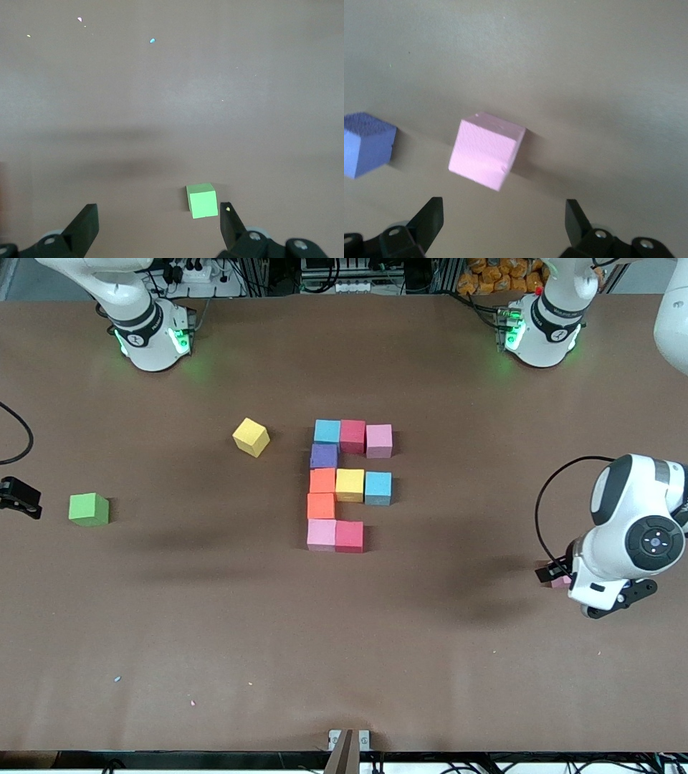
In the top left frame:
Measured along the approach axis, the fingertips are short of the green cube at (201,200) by 294 mm.
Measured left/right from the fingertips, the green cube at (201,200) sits 79 mm right.
